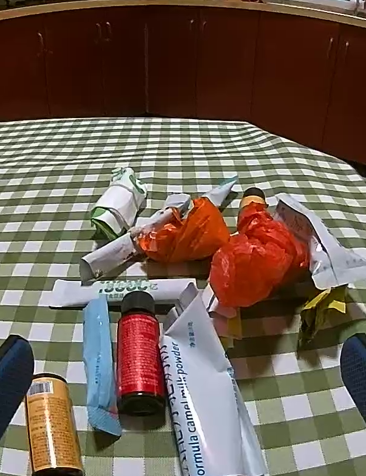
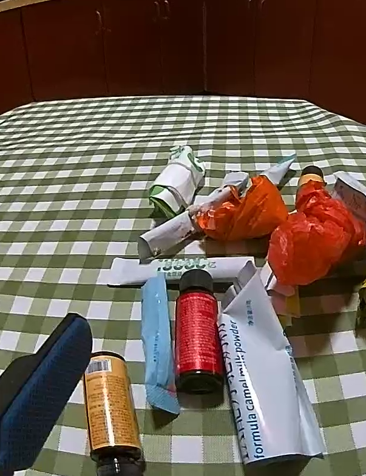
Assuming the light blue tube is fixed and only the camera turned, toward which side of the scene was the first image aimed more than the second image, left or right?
right
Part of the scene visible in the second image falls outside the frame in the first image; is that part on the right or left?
left
